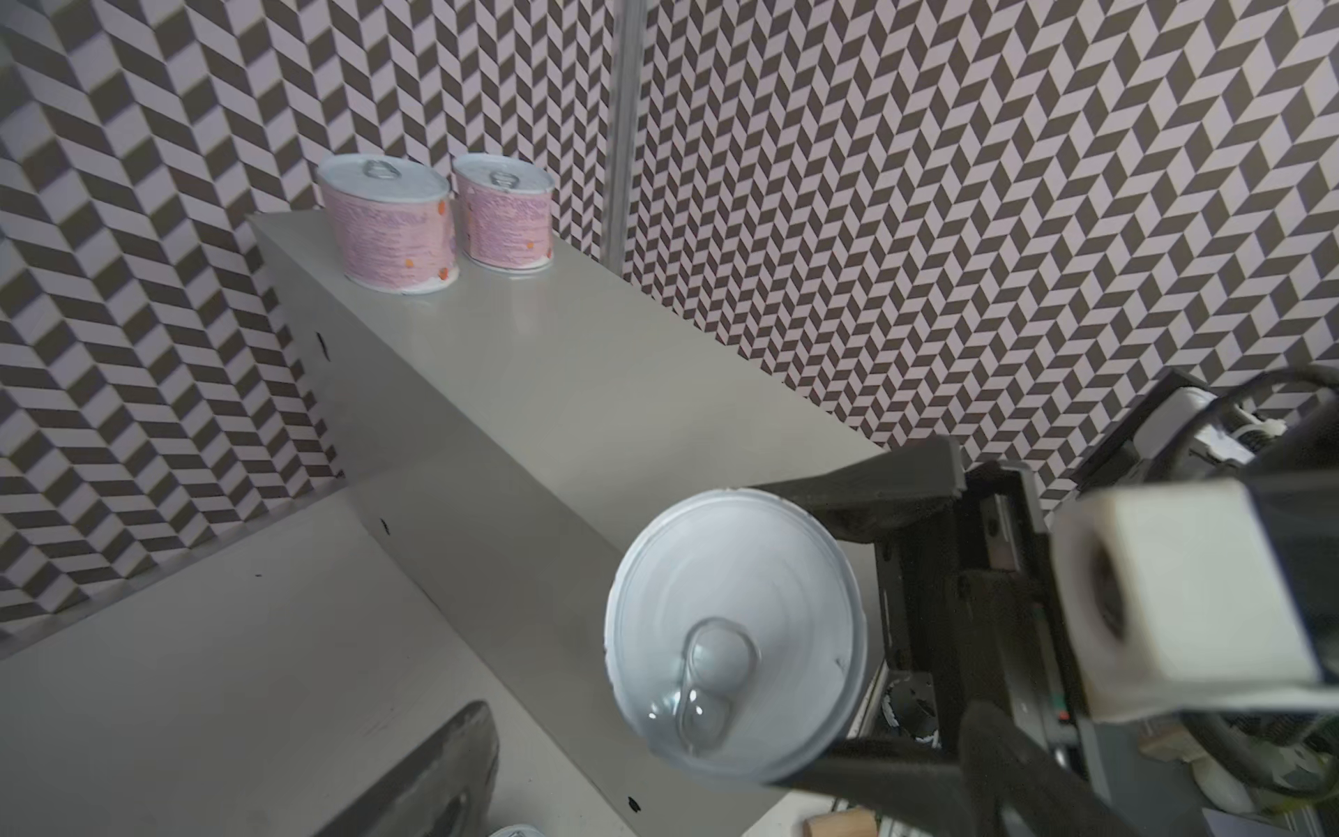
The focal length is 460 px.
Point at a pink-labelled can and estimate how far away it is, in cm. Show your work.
Position in the image: (388, 199)
Opposite edges: (380, 155), (396, 292)
Span in the image = √((396 - 380)² + (292 - 155)²) = 138 px
Physical span ≈ 9.5 cm
Distance = focal length × physical span / span in the image = 460 × 9.5 / 138 = 31.7 cm
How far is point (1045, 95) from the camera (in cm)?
50.8
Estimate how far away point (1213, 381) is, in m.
0.543
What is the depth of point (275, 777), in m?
0.403
